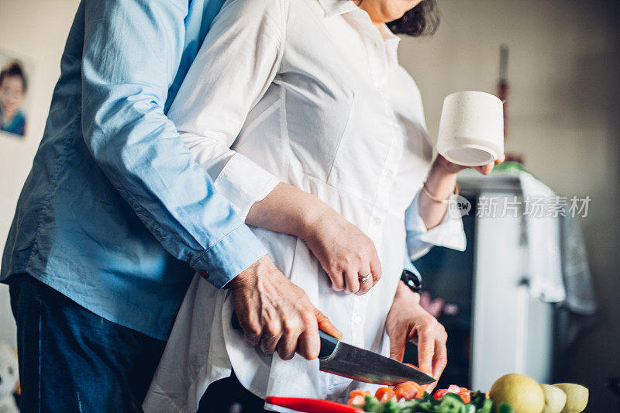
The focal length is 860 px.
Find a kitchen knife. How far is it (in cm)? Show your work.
Pixel: (361, 363)
Opposite edges: (232, 323), (432, 382)
Apparent size = √((432 − 232)² + (382 − 323)²) = 209 px
Actual size ≈ 26.1 cm
Depth = focal length × actual size ÷ apparent size = 860 × 26.1 ÷ 209 = 107.4 cm
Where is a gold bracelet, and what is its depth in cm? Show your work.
Pixel: (437, 198)
Opposite edges: (422, 191), (457, 194)
Apparent size = √((457 − 422)² + (194 − 191)²) = 35 px
Actual size ≈ 5.8 cm
Depth = focal length × actual size ÷ apparent size = 860 × 5.8 ÷ 35 = 142.5 cm
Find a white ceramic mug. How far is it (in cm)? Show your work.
Pixel: (471, 129)
Opposite edges: (467, 166), (475, 91)
Apparent size = √((475 − 467)² + (166 − 91)²) = 75 px
Actual size ≈ 10.8 cm
Depth = focal length × actual size ÷ apparent size = 860 × 10.8 ÷ 75 = 123.8 cm
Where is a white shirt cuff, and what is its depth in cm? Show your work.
Pixel: (244, 183)
Opposite edges: (222, 170), (266, 195)
Apparent size = √((266 − 222)² + (195 − 170)²) = 51 px
Actual size ≈ 6.5 cm
Depth = focal length × actual size ÷ apparent size = 860 × 6.5 ÷ 51 = 109.6 cm
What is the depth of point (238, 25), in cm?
113.9
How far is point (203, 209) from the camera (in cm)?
104.0
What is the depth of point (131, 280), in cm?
111.8
